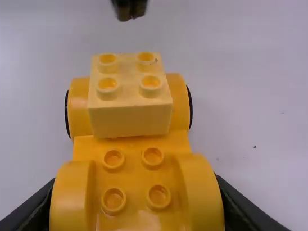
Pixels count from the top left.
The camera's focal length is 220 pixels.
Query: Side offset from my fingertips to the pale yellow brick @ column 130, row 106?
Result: left: 0.003 m
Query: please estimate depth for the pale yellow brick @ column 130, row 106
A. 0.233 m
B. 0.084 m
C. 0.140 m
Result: B
